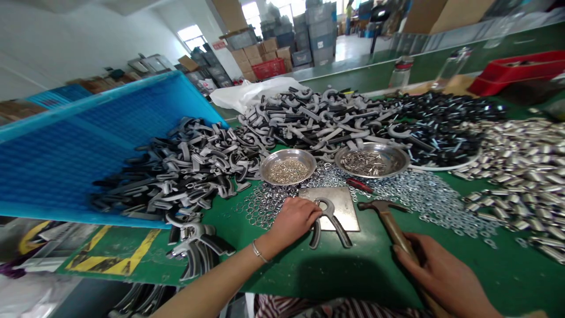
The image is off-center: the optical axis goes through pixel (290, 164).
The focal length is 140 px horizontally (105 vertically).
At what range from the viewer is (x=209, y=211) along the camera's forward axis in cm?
47.2

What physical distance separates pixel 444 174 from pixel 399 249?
303mm

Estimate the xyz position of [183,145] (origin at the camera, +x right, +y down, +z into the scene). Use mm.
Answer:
(-412, -97, 528)

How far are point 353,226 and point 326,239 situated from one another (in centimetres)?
7.8

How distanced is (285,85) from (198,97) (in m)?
0.551

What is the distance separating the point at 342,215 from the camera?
354 mm

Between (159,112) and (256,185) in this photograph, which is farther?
(159,112)

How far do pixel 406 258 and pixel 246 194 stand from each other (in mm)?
447

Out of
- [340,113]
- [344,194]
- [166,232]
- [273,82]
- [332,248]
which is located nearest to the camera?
[332,248]

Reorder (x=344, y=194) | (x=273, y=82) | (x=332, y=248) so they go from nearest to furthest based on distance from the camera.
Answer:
(x=332, y=248)
(x=344, y=194)
(x=273, y=82)

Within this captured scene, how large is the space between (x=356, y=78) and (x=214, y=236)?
1562 millimetres

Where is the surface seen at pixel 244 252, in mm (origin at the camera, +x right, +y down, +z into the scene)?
(-88, 222, 259)

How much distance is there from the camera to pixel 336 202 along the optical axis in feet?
1.239

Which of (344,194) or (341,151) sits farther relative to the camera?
(341,151)

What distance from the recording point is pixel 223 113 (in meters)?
1.158

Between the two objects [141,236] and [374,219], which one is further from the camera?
[141,236]

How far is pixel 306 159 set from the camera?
0.458 meters

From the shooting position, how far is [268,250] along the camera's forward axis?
0.831 feet

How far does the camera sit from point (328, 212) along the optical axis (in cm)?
34.9

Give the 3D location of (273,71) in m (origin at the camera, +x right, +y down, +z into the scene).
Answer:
(-0.331, -2.398, 2.661)

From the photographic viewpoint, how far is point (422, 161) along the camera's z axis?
410 mm

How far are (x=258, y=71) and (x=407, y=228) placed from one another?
359.4 centimetres

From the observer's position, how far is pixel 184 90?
21.10 inches
